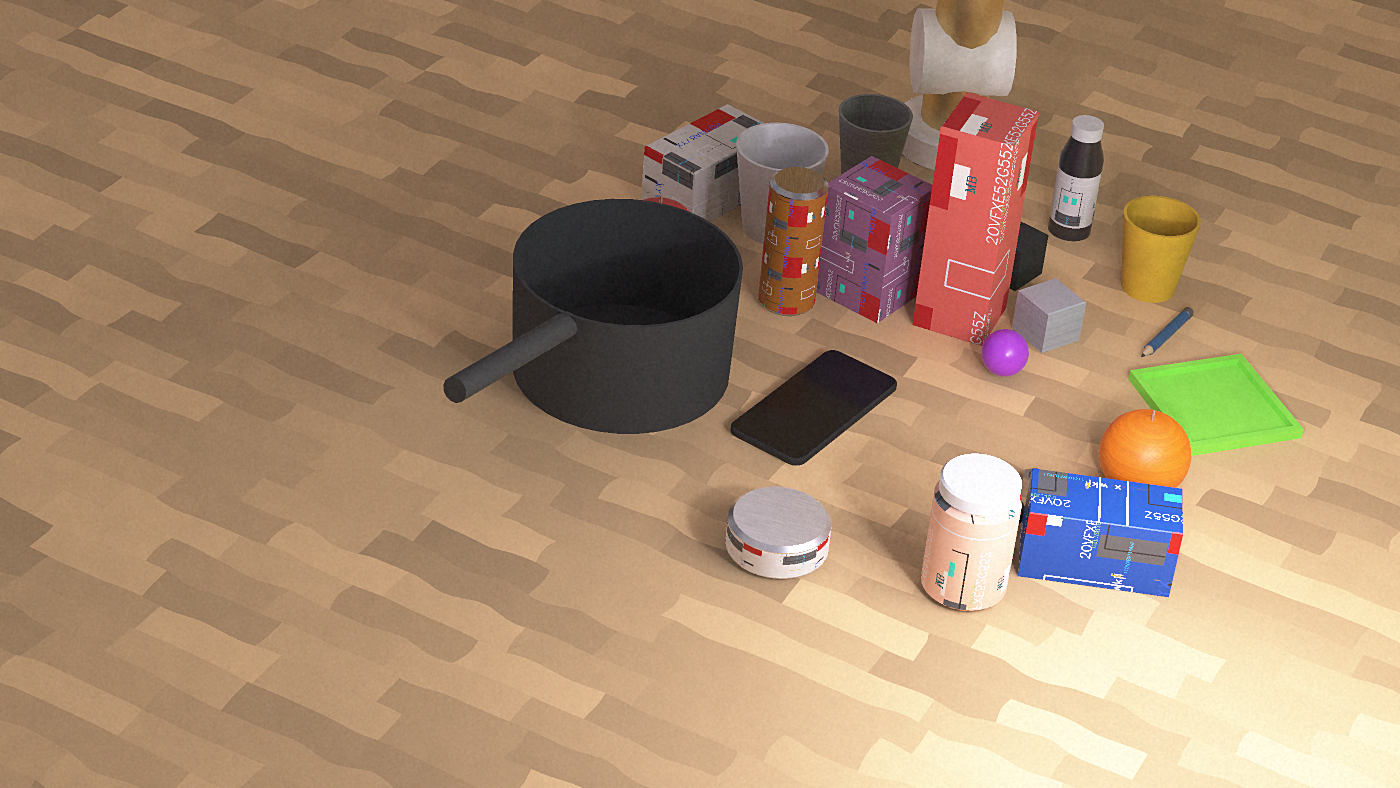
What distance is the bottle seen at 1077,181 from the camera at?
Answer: 2.60 m
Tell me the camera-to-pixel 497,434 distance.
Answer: 2.33 m
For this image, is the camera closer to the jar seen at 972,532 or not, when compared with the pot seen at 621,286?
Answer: yes
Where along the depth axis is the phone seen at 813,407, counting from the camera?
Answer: 2.38 m
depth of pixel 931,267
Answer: 2.46 m
